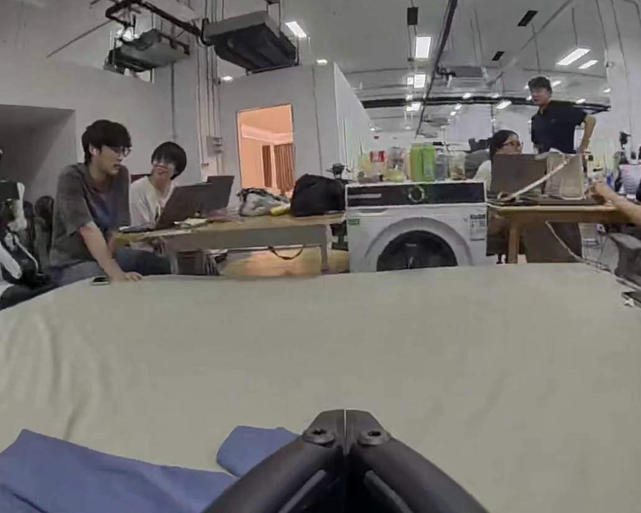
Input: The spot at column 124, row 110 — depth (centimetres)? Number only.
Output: 501.5
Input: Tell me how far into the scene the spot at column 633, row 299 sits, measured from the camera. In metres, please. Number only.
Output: 0.636
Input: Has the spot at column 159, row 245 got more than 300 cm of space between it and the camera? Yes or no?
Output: no
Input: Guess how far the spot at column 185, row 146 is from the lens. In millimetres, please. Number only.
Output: 5964
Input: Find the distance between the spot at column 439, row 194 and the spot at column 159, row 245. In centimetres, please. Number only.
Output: 133.4
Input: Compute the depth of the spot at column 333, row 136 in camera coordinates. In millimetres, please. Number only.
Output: 6191
